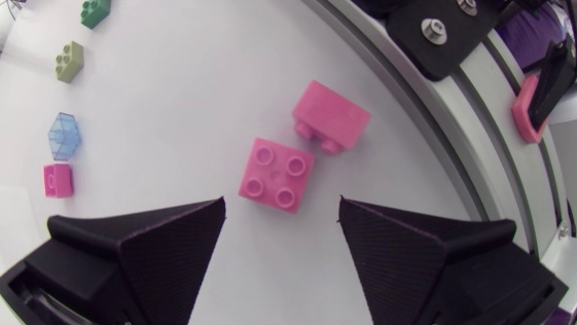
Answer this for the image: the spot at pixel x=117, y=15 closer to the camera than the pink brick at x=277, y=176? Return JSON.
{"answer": false}
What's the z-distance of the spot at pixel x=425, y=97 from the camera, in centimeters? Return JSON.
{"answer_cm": 9.9}
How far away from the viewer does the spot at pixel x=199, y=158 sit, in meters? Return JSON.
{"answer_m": 0.138}
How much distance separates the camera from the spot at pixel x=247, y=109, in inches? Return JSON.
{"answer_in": 5.3}
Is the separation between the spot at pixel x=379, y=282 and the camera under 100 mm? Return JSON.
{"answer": true}
